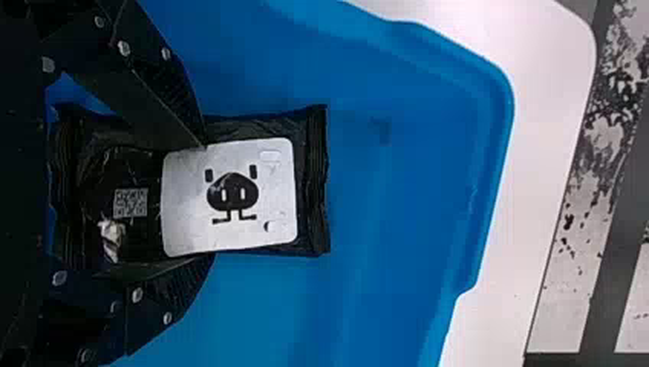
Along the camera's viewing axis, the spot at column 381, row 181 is nine inches out.
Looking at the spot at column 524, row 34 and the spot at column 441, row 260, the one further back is the spot at column 524, row 34.
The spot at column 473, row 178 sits seven inches from the camera.
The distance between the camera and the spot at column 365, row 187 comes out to nine inches.
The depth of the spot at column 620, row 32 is fifty-nine inches.
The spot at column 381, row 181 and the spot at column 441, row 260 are three inches apart.
